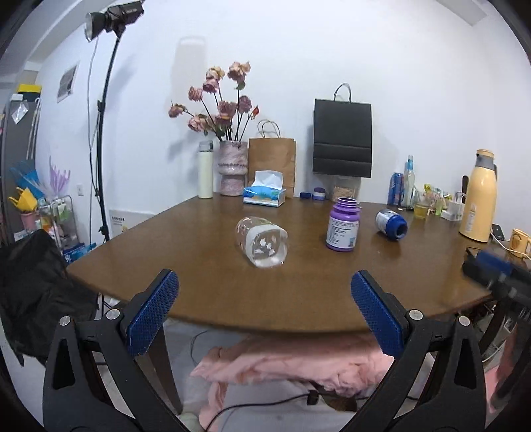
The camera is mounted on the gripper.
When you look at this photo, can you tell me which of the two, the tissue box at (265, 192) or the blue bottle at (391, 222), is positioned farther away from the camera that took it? The tissue box.
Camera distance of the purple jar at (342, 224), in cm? 36.6 cm.
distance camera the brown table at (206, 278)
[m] 0.277 m.
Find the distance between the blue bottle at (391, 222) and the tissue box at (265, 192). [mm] 435 mm.
